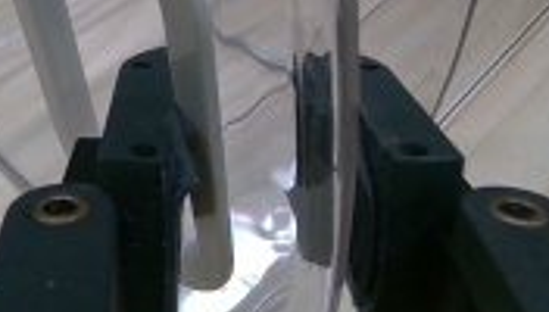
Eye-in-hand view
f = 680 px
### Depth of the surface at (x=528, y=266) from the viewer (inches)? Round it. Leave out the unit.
3

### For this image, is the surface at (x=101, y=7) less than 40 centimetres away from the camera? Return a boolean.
True

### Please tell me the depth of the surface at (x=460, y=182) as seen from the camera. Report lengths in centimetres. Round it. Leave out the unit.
8

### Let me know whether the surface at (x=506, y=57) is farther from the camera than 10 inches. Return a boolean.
False

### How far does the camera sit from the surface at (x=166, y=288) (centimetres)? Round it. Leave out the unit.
8

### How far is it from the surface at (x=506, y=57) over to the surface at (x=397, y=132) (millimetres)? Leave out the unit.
134

